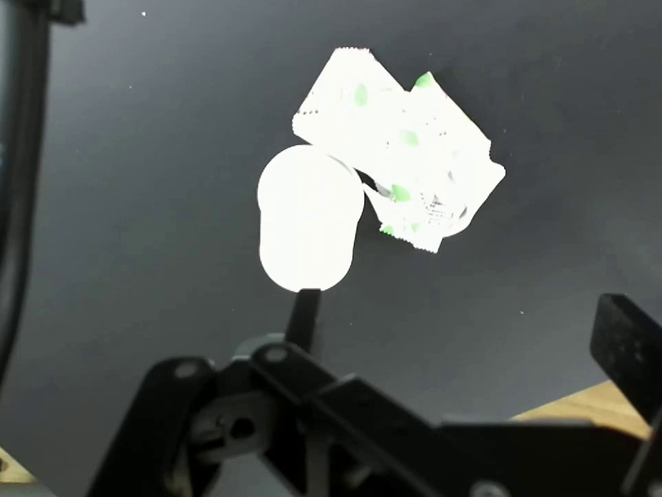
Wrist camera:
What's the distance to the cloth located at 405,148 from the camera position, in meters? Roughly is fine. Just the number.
0.41
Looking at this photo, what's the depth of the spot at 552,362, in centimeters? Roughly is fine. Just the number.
52
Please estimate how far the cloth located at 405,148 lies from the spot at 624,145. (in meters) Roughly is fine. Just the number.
0.19
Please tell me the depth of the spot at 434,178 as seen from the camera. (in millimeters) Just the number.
426
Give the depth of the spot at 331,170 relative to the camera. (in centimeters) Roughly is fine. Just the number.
42
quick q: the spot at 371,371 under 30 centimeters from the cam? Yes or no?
No
